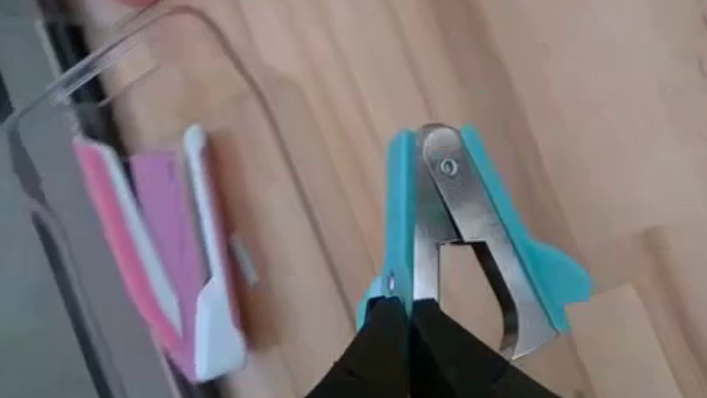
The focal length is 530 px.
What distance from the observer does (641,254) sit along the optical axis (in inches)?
11.43

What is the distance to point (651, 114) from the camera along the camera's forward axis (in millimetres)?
289

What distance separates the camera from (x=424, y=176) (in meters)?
0.126

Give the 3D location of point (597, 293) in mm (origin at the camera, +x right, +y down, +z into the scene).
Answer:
(141, 54, 297)

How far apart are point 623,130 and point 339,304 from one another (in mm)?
203

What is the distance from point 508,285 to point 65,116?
1.289 ft

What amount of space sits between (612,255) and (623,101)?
0.087 m

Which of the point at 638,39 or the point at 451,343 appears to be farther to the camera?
the point at 638,39

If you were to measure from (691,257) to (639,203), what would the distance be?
0.040 m

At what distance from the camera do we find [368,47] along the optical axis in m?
0.344

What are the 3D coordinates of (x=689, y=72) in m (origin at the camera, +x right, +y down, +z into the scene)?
(0.181, -0.068, 0.283)

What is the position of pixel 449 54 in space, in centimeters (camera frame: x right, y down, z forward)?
(5.9, -8.8, 32.6)

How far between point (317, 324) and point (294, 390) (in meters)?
0.053

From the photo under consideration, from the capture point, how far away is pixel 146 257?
0.334 metres

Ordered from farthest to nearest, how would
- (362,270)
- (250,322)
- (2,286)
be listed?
(2,286) → (250,322) → (362,270)

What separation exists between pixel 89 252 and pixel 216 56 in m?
0.182

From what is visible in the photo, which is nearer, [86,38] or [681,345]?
[681,345]

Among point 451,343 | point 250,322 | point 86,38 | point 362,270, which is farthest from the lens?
point 86,38

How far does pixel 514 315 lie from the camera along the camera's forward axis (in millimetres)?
123

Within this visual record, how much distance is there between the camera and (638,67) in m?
0.291

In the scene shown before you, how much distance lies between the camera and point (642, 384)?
0.290 m

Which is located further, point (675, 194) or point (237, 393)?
point (237, 393)

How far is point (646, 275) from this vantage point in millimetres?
289
